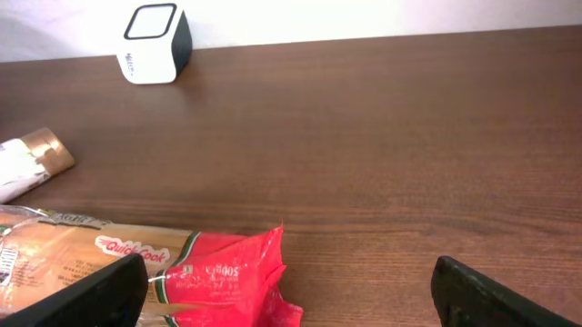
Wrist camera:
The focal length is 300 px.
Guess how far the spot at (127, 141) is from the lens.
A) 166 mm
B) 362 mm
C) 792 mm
B)
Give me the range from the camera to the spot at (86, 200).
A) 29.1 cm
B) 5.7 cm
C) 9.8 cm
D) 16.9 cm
A)
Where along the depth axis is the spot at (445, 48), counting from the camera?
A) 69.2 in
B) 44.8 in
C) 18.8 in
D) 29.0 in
C)
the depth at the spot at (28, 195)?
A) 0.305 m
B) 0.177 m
A)
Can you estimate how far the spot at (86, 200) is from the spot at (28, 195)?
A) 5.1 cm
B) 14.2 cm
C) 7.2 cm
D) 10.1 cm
C)
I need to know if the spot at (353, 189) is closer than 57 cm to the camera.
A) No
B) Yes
B)
